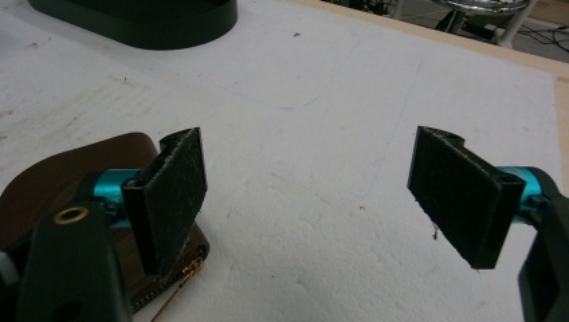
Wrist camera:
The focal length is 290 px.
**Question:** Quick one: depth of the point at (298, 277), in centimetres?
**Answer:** The depth is 15.9 centimetres.

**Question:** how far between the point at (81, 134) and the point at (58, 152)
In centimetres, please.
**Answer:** Estimated: 2.0 centimetres.

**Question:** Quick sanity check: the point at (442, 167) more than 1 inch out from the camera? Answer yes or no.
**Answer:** yes

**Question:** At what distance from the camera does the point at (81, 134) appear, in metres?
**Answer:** Maybe 0.224 metres.

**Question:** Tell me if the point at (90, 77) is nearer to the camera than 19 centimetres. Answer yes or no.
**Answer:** no

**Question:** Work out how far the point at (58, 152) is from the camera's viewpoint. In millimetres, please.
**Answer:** About 212 millimetres from the camera.

